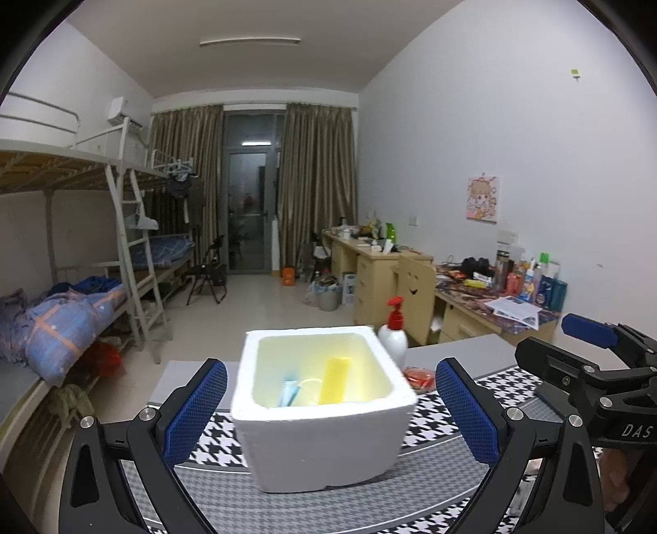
| the point at (166, 157) distance from viewpoint | 287 centimetres. |
| the point at (405, 96) distance from viewpoint | 207 centimetres. |
| camera depth of the point at (395, 438) | 23 centimetres. |
| the point at (136, 392) z-depth | 116 centimetres. |
| depth at the point at (196, 333) | 202 centimetres. |
| the point at (380, 162) depth from viewpoint | 289 centimetres. |
